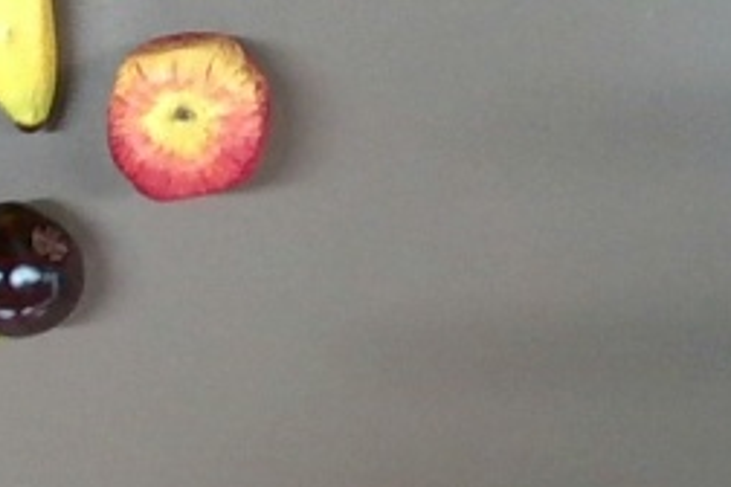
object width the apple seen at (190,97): 0.064 m
